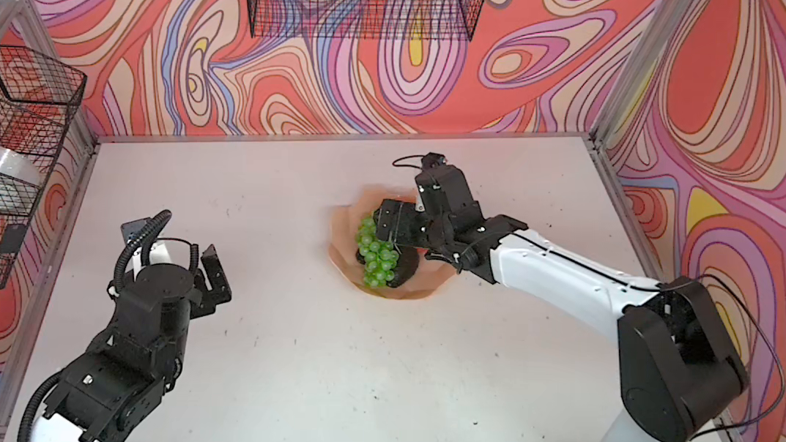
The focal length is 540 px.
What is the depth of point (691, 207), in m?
0.993
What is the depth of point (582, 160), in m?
1.224
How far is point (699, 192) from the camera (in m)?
0.955
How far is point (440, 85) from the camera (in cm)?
118.4
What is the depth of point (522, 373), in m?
0.889
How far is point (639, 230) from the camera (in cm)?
114.1
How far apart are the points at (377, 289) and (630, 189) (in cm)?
65.8
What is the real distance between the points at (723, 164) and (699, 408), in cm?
59.8
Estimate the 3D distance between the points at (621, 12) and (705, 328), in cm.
77.6
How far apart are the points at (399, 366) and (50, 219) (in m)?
0.761
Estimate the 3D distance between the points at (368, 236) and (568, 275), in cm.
41.3
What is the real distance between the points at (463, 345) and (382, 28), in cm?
63.0
